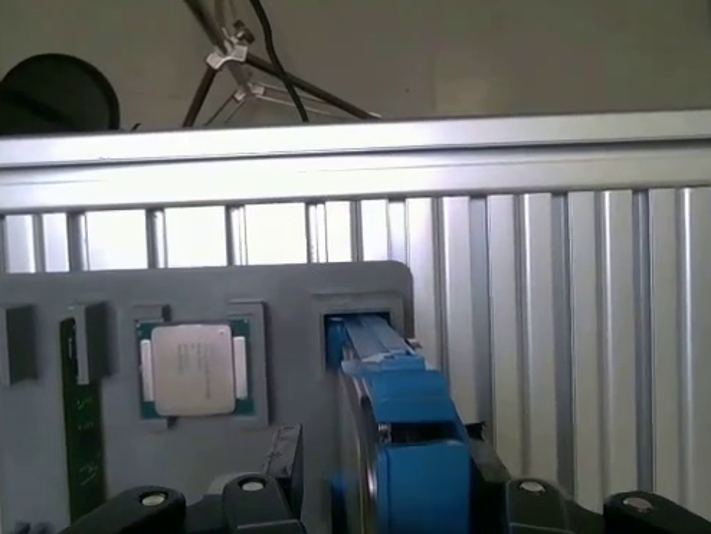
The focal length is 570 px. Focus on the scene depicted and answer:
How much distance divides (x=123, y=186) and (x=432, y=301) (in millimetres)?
160

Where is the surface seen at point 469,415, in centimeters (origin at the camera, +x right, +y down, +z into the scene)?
(5.6, 7.2, 28.1)

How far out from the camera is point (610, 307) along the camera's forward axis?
285mm

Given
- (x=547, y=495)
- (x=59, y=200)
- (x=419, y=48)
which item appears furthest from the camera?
(x=419, y=48)

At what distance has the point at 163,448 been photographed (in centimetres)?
26.7

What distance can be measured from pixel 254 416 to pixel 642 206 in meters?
0.215

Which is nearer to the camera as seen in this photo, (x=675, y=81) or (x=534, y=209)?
(x=534, y=209)

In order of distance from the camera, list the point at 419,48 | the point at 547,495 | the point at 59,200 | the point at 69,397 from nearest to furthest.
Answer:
the point at 547,495, the point at 69,397, the point at 59,200, the point at 419,48

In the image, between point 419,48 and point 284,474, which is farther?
point 419,48

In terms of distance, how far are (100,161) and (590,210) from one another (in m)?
0.241

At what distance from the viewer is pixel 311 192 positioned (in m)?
0.276

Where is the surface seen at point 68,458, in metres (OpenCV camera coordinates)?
(-0.124, 0.083, 0.239)

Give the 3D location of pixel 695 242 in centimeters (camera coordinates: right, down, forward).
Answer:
(16.8, -1.2, 28.8)

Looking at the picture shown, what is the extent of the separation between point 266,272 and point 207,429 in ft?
0.263

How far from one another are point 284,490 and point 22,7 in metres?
1.250

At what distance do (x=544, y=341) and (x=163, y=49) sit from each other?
3.318 feet

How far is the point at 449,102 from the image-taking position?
108.8cm

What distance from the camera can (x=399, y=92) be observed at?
3.552 feet

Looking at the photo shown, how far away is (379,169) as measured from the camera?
278mm

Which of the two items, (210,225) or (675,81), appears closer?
(210,225)

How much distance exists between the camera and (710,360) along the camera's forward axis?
288 millimetres

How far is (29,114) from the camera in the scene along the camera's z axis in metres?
1.007

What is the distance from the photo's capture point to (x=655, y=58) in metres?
1.107
